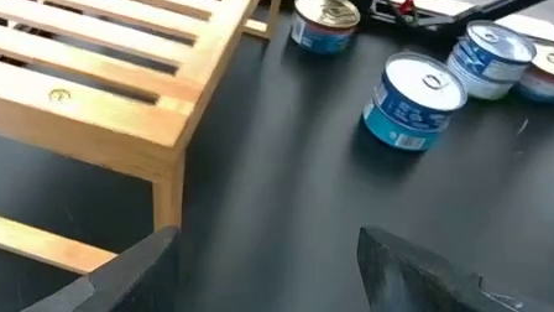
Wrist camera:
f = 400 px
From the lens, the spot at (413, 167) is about 43.2cm away.
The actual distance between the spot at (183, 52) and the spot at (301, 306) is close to 20.3cm.
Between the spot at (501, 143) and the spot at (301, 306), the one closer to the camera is the spot at (301, 306).
